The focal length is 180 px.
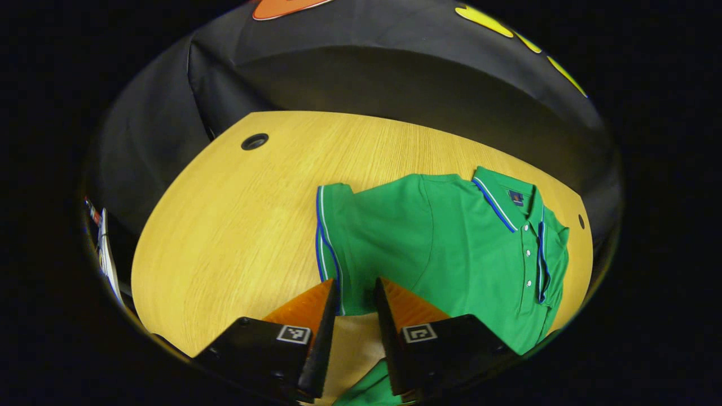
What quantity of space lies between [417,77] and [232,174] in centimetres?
33.6

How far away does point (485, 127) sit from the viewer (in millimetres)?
249

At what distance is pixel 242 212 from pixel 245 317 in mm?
144

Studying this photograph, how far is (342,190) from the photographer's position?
0.19 m

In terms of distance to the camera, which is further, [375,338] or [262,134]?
[262,134]

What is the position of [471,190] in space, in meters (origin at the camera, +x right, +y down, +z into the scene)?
(0.148, -0.027, 0.204)

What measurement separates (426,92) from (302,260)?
33.4 cm

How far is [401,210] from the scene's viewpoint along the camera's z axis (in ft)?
0.61

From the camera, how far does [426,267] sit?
14.9 centimetres

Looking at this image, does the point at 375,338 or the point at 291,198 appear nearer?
the point at 375,338

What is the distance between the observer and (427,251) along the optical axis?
0.523 feet

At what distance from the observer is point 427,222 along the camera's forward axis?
0.586 ft

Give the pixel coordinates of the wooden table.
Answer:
(225, 225)

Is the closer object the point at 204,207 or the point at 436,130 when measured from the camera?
the point at 204,207

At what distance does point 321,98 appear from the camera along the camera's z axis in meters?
0.29

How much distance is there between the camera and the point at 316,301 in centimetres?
9.9

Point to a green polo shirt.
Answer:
[451, 248]

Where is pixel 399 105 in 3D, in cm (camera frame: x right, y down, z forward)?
(7.3, -21.3, 27.3)

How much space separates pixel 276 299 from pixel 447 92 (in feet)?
1.29
